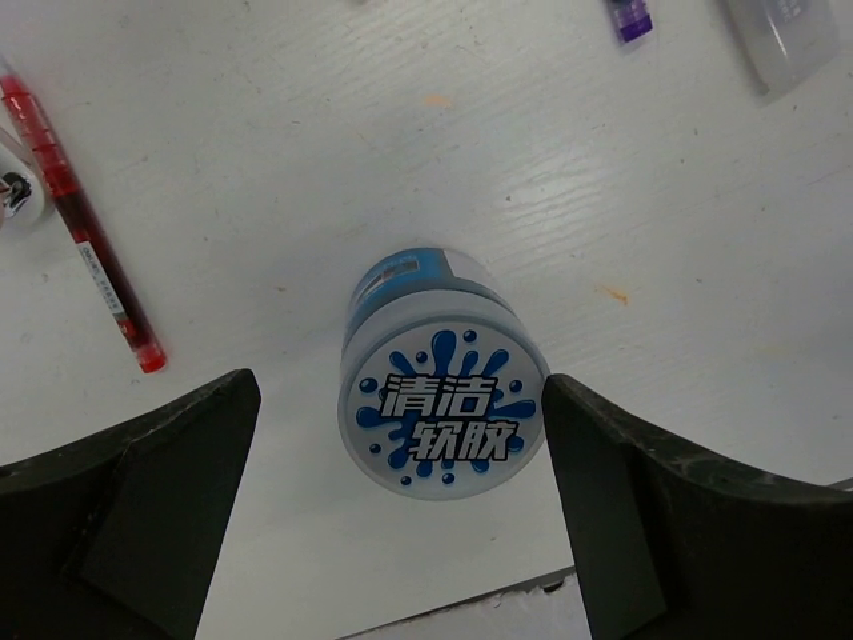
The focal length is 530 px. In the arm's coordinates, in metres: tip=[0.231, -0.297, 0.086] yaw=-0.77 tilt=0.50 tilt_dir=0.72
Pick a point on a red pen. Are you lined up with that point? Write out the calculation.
Red pen: at (31, 120)
Spot straight below the gripper: (397, 383)
Offset right in the picture ≈ -0.126 m
Offset up in the picture ≈ 0.071 m
Picture right, in the arm's axes = (cos(yaw), sin(yaw)) = (cos(-0.77), sin(-0.77)) = (0.718, -0.696)
Picture up, in the arm's axes = (-sin(yaw), cos(yaw)) = (0.696, 0.718)
Move = offset right · picture right + offset up · picture up = -0.126 · (0.718, -0.696) + 0.071 · (0.696, 0.718) = (-0.041, 0.139) m
Target = tip + move = (0.231, -0.297) + (-0.041, 0.139) = (0.190, -0.158) m
Distance to move = √((-0.041)² + 0.139²) = 0.145 m
Lined up (within 0.02 m)? 0.145 ≥ 0.02, so no
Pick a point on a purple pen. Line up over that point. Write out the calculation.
Purple pen: at (637, 27)
Spot straight below the gripper: (397, 383)
Offset right in the picture ≈ 0.080 m
Offset up in the picture ≈ 0.098 m
Picture right, in the arm's axes = (cos(yaw), sin(yaw)) = (cos(-0.77), sin(-0.77)) = (0.718, -0.696)
Picture up, in the arm's axes = (-sin(yaw), cos(yaw)) = (0.696, 0.718)
Move = offset right · picture right + offset up · picture up = 0.080 · (0.718, -0.696) + 0.098 · (0.696, 0.718) = (0.126, 0.015) m
Target = tip + move = (0.231, -0.297) + (0.126, 0.015) = (0.357, -0.282) m
Distance to move = √(0.126² + 0.015²) = 0.127 m
Lined up before the move (within 0.02 m)? 0.127 ≥ 0.02, so no
